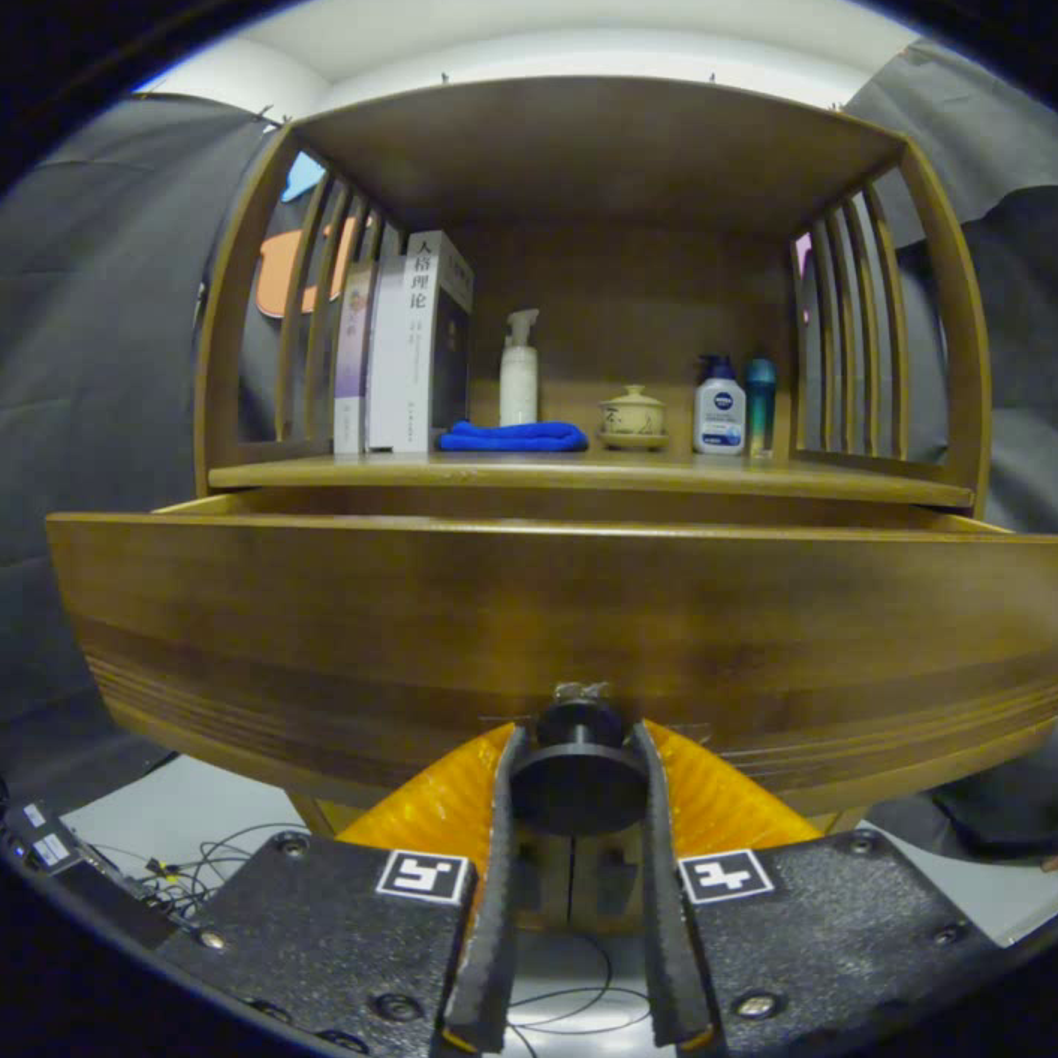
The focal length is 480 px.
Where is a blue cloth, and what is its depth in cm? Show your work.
Location: (536, 436)
Edge pixels: (442, 436), (584, 436)
Span in the image = 584 − 442 = 142 px
Physical span ≈ 13.8 cm
Distance = focal length × physical span / span in the image = 480 × 13.8 / 142 = 46.6 cm
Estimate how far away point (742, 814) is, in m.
0.082
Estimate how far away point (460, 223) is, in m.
0.494
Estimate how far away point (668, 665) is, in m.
0.137
